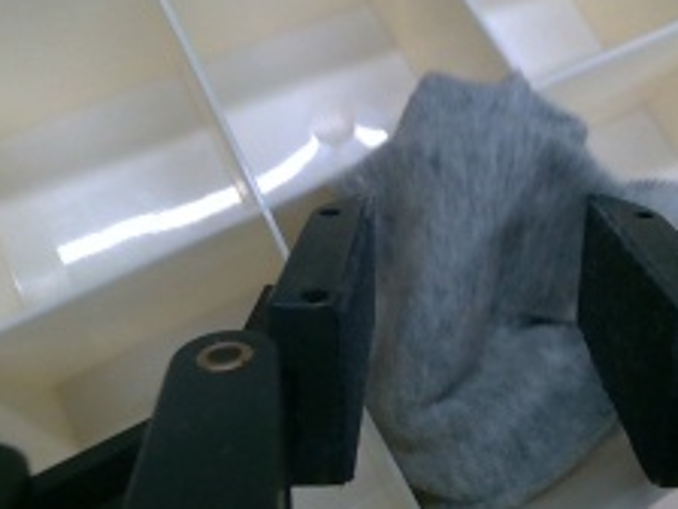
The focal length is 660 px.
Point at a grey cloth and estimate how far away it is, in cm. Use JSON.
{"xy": [491, 410], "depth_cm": 11.3}
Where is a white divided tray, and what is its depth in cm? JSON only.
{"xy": [113, 37], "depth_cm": 14.9}
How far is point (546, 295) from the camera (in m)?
0.115
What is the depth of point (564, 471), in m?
0.098
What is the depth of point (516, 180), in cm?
10.7
